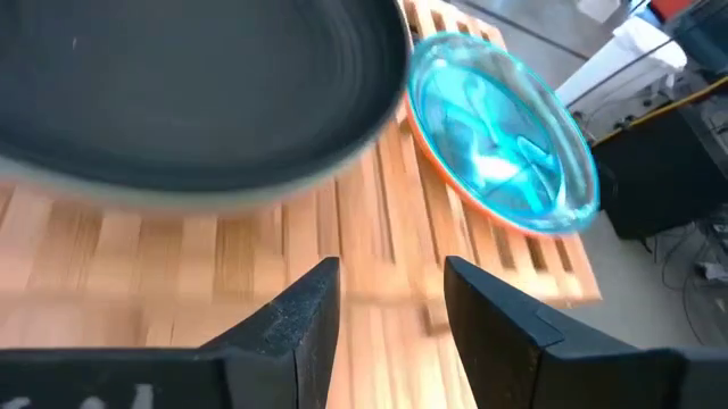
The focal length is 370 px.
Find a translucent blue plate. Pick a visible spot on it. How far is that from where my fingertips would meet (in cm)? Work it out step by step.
Where the fingertips would meet: pixel (396, 269), depth ≈ 10.9 cm
Translucent blue plate: pixel (498, 135), depth ≈ 25.2 cm
Ahead = object depth - fingertip depth = 25.2 - 10.9 = 14.3 cm
Right of the fingertips ≈ 8.4 cm
Down from the fingertips ≈ -6.7 cm
Straight-line distance = √(ahead² + right² + down²) = √(14.3² + 8.4² + (-6.7)²) = 17.9 cm
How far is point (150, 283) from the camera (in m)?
0.129
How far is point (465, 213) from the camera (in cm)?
21.5
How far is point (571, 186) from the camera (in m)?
0.250
